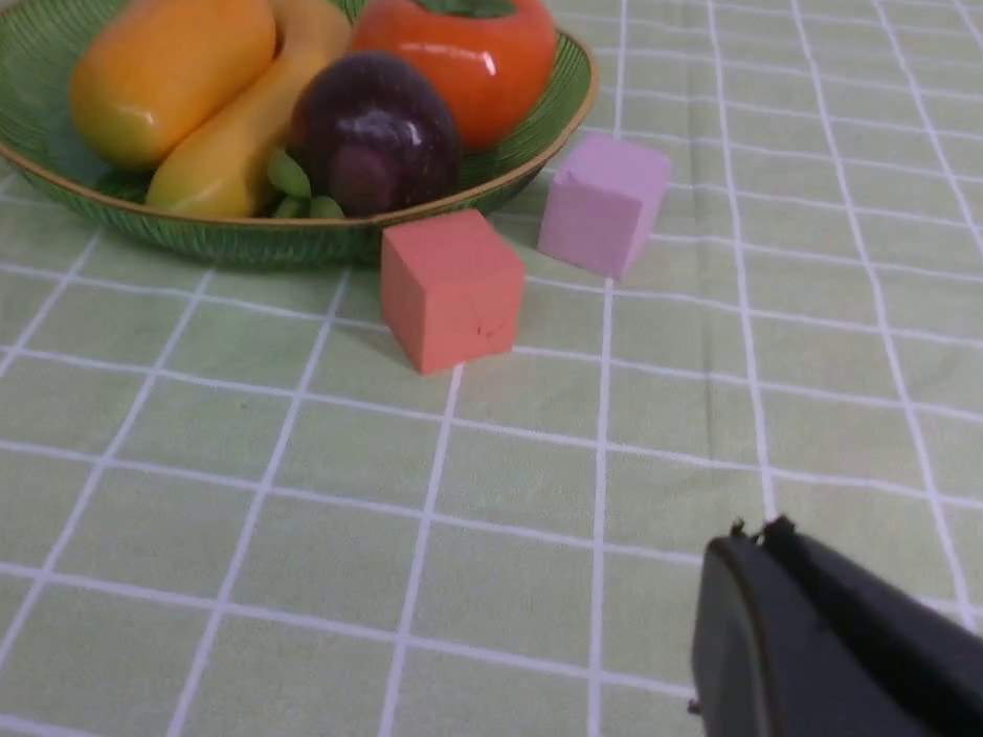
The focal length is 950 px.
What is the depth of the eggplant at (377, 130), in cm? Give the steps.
Actual size ≈ 6.0 cm
Opposite edges: (285, 152), (452, 114)
Apparent size = √((452 − 285)² + (152 − 114)²) = 171 px
Depth = focal length × actual size / apparent size = 950 × 6.0 / 171 = 33.3 cm
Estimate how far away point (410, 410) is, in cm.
29.9
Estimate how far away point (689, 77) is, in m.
0.471
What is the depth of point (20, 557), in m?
0.255
